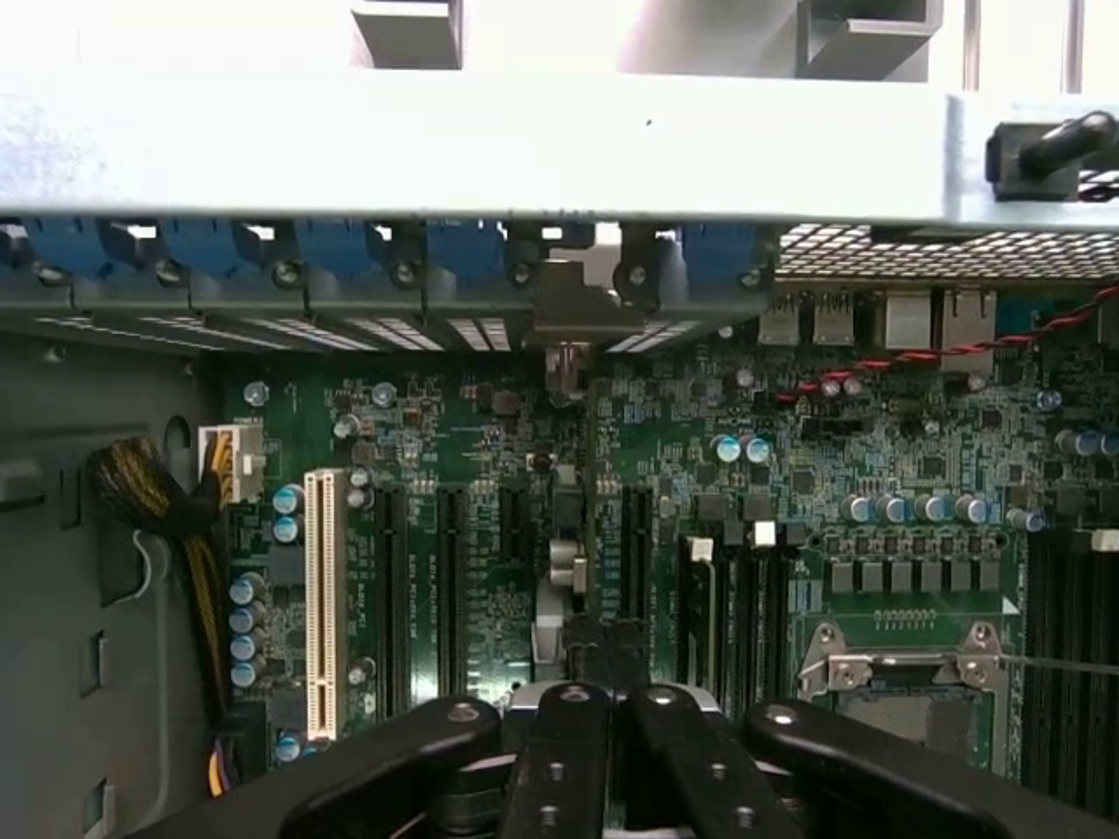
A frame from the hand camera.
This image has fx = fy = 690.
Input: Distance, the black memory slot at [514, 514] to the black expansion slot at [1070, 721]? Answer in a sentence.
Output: The segment joining the black memory slot at [514, 514] and the black expansion slot at [1070, 721] has a length of 8.2 in.
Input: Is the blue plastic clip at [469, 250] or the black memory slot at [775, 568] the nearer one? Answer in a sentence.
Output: In the comparison between the blue plastic clip at [469, 250] and the black memory slot at [775, 568], the closer to the camera is the blue plastic clip.
